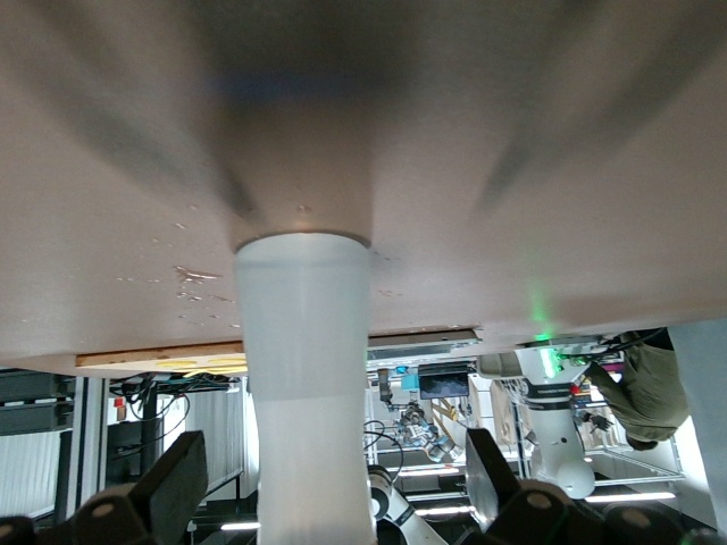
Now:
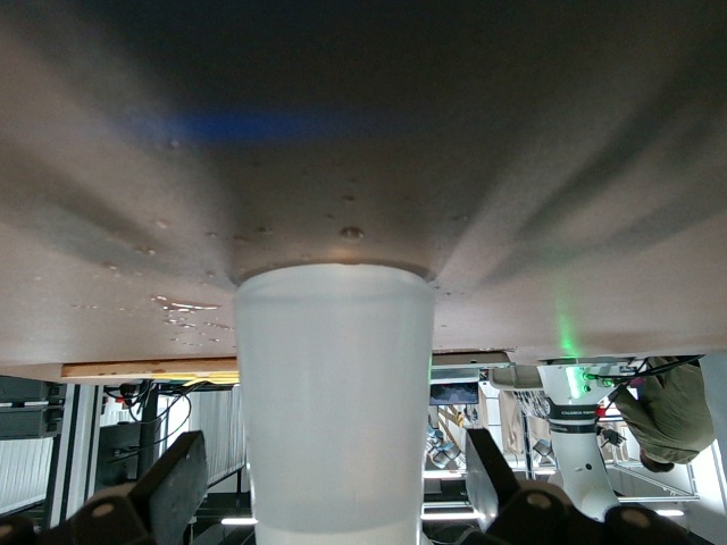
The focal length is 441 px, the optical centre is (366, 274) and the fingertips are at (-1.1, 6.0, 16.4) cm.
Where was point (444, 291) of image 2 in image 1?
[383, 256]
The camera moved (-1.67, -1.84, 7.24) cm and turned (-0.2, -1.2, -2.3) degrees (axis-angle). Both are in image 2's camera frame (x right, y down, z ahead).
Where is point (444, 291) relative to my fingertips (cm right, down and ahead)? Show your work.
Match in image 1: (383, 256)
Lens distortion: small
With the camera's turn undone = (383, 256) rotated by (0.2, 1.2, 2.3) degrees = (393, 255)
Disparity in x = 393 − 444 = -51 px
Pixels from centre = 393 − 366 = 27 px
Depth = (focal length × move right − pixels from centre × move ahead) / disparity = (441 × (-1.67) − 27 × 7.24) / (-51) = (-736.47 − 195.48) / (-51) = -931.95 / (-51) = 18.3 cm
Right of the camera = (x − centre x) × depth / focal length = (444 − 366) × 18.3 / 441 = 3.2 cm
Down from the camera = (y − centre y) × depth / focal length = (291 − 274) × 18.3 / 441 = 0.7 cm
Offset = (right, down, depth) − fingertips = (3.2, 0.7, 18.3) − (-1.1, 6.0, 16.4) = (4.3, -5.3, 1.9) cm
Between the fingers? no
